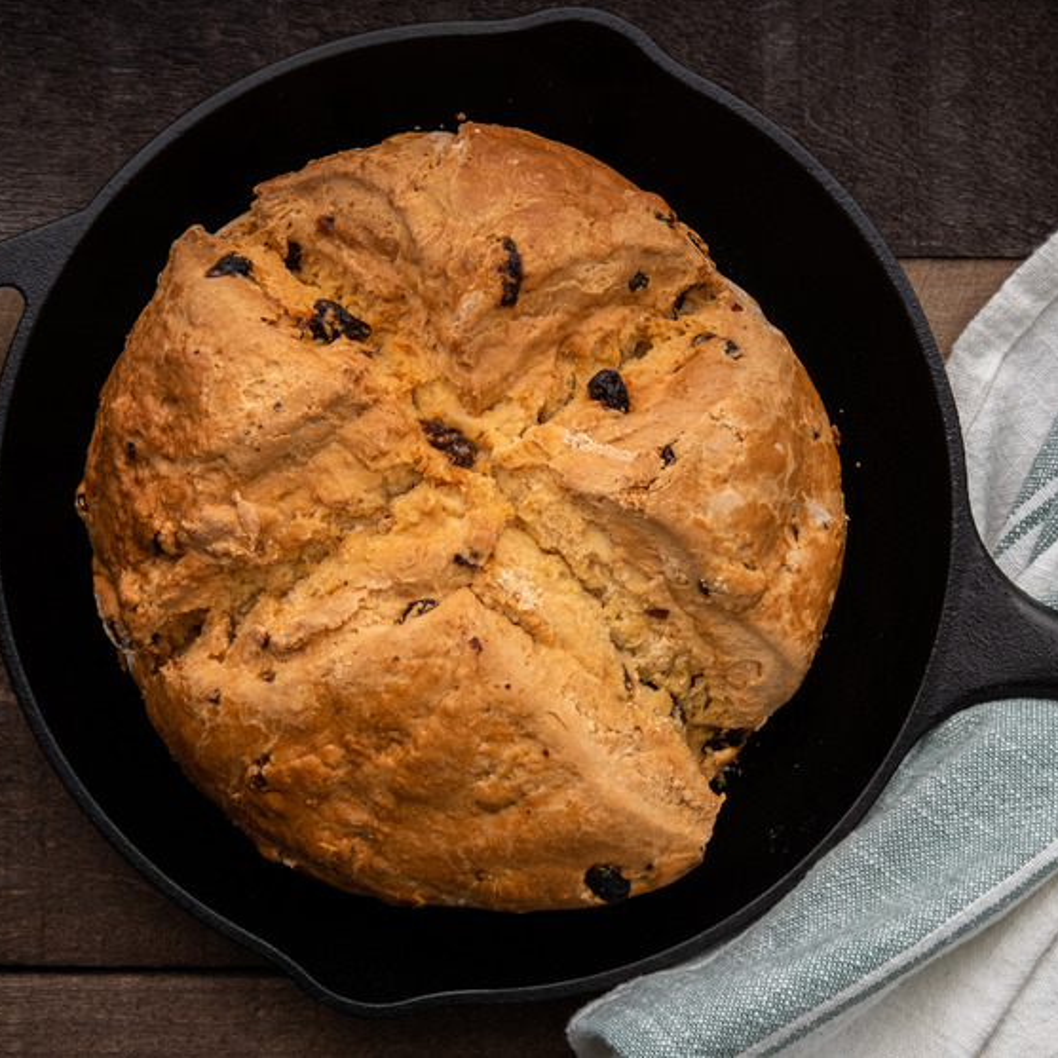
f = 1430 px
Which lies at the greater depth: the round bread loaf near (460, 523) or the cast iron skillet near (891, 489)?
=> cast iron skillet
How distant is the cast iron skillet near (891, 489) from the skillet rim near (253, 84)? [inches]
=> 9.6
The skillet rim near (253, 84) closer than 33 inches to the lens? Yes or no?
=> yes
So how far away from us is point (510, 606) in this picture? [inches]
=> 15.4
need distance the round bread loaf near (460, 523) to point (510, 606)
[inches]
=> 1.1
